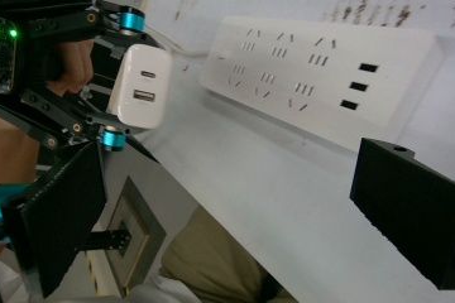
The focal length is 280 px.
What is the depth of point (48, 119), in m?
0.20
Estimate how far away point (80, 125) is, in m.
0.18
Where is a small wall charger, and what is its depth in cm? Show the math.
Pixel: (138, 97)
Edge pixels: (131, 126), (151, 47)
Apparent size = sqrt((151 - 131)^2 + (126 - 47)^2) = 81 px
Real size ≈ 4.9 cm
Distance = focal length * real size / apparent size = 280 * 4.9 / 81 = 16.9 cm
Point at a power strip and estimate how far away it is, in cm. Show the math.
Pixel: (334, 77)
Edge pixels: (296, 125), (339, 24)
Apparent size = sqrt((339 - 296)^2 + (125 - 24)^2) = 110 px
Real size ≈ 8.3 cm
Distance = focal length * real size / apparent size = 280 * 8.3 / 110 = 21.1 cm
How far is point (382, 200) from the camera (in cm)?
8.7
